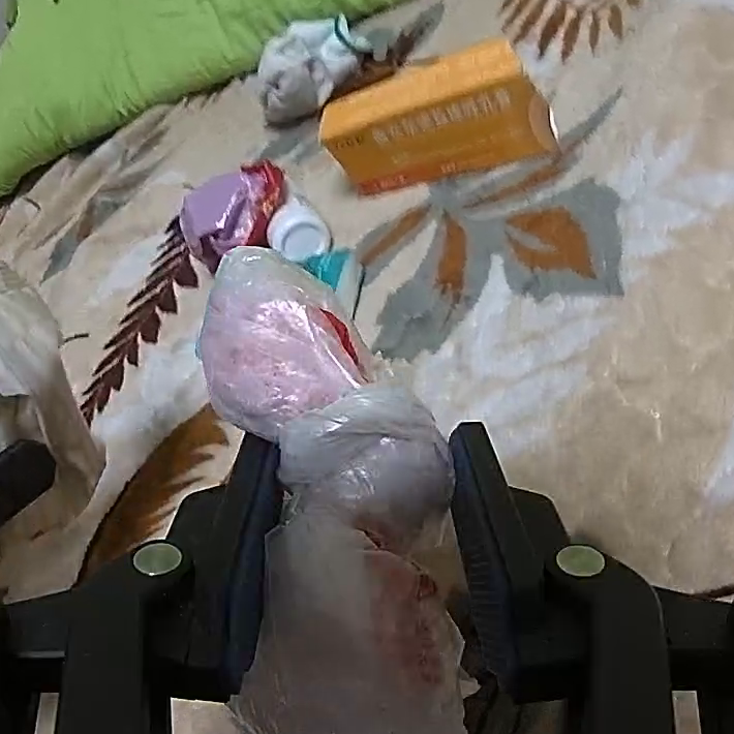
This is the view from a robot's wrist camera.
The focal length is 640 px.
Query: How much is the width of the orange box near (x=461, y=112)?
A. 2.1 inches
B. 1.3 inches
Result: A
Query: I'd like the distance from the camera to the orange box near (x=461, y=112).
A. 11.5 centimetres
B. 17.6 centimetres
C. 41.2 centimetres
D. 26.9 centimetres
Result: D
